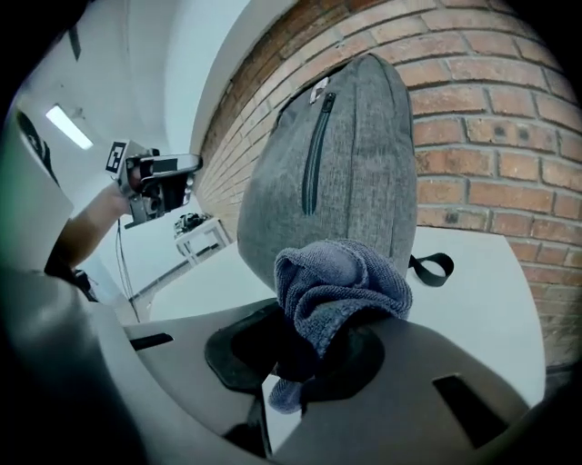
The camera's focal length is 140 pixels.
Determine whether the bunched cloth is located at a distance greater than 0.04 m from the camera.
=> yes
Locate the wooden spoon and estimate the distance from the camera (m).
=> I can't see the wooden spoon here.
